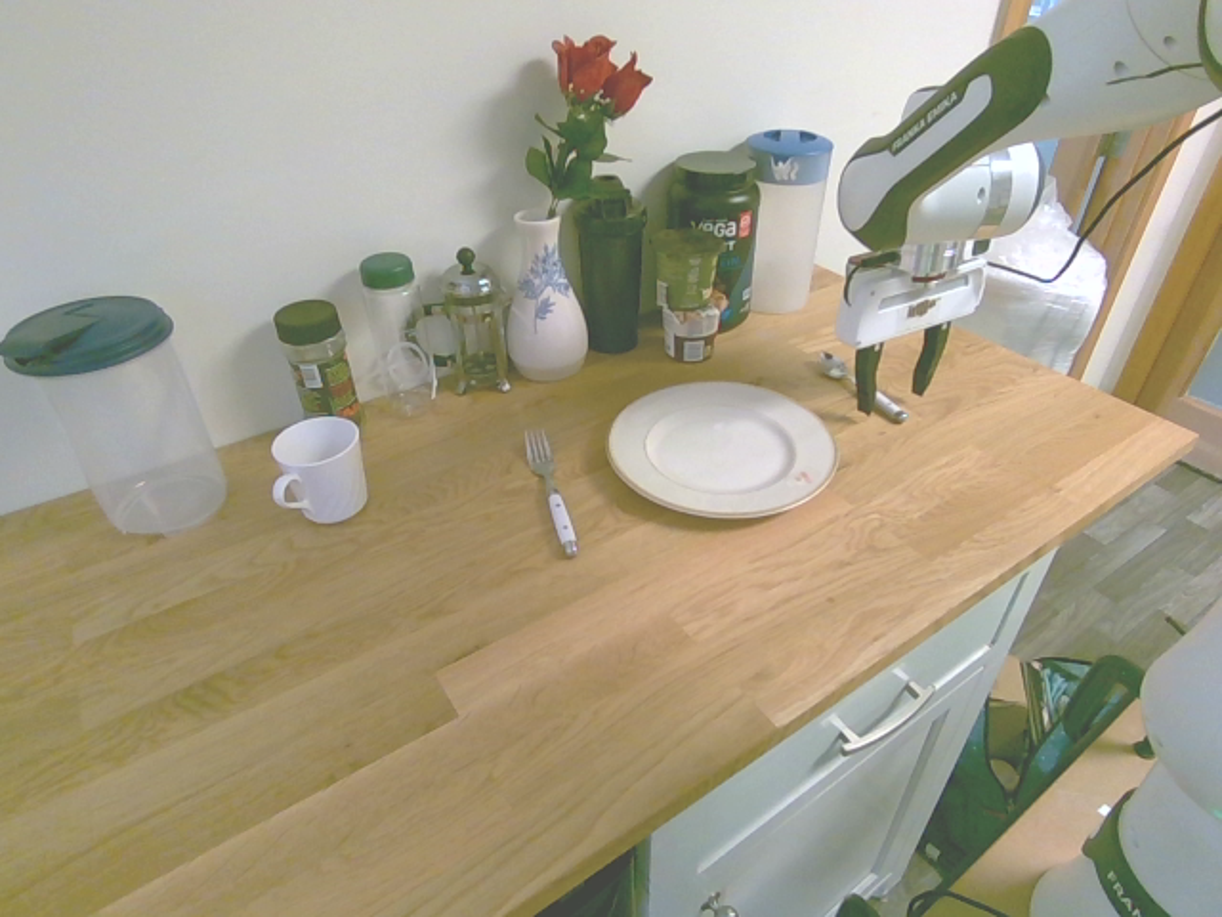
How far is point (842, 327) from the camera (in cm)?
81.9
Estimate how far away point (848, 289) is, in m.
0.796
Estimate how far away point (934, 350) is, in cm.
89.8
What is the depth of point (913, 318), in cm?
84.2
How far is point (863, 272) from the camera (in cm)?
79.5
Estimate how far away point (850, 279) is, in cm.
79.1
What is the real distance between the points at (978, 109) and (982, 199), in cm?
14.4
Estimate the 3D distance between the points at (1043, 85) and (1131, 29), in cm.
5.5
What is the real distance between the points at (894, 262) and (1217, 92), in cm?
35.3
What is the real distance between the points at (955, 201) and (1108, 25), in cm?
20.5
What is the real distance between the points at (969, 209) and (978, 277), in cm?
22.1
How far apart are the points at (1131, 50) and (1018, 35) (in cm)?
7.5
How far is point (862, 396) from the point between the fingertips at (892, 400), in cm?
5.3
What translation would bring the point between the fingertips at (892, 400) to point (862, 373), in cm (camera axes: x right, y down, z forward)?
-5.3, -2.8, -4.5
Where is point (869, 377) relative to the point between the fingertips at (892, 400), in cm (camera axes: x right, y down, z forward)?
-4.7, -2.2, -5.5
